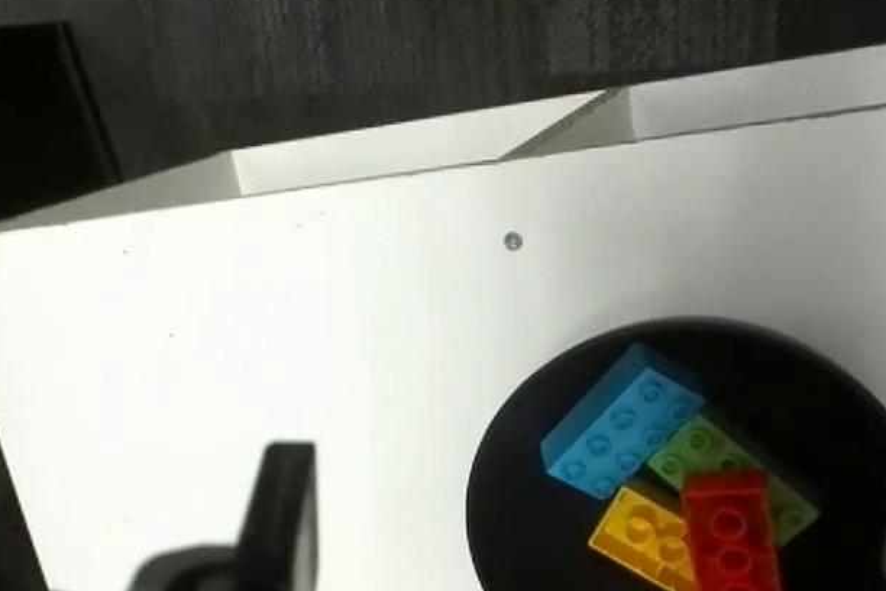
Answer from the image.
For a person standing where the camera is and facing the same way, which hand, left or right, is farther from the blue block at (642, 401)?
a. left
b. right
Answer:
a
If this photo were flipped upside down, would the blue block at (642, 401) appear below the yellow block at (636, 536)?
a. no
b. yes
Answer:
b
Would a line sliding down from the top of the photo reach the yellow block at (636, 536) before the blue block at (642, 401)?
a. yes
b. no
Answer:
b
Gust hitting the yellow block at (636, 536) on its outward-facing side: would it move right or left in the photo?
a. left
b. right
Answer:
a
